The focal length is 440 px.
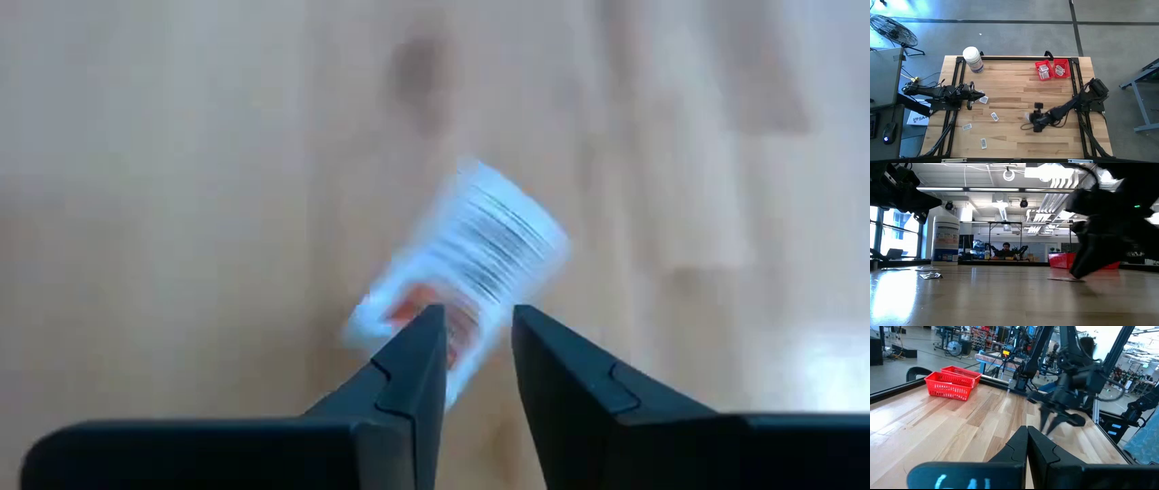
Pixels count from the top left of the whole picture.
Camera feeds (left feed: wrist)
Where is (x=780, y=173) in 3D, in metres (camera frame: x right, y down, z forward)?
(0.125, -0.027, 0.161)

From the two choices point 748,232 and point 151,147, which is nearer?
point 151,147

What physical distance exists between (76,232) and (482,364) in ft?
0.35

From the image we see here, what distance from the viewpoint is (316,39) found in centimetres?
13.4

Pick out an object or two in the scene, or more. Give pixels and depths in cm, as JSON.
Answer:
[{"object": "white packet", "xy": [455, 277], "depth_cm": 12.1}]

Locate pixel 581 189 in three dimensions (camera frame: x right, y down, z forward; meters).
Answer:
(0.045, -0.019, 0.141)

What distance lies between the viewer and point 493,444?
0.12 meters

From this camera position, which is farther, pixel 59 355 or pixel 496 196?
pixel 496 196

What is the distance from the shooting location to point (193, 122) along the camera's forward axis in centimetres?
12.0

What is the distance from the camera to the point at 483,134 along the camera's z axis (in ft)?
0.45

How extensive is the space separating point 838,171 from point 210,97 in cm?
22.2

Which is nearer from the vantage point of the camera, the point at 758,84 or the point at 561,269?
the point at 561,269

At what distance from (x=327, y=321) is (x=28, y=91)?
9.7 cm

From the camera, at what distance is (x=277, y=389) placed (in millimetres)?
109

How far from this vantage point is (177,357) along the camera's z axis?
0.10 m

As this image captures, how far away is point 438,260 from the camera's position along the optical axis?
0.12 meters

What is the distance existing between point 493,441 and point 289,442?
93 mm

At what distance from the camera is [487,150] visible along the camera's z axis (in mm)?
137
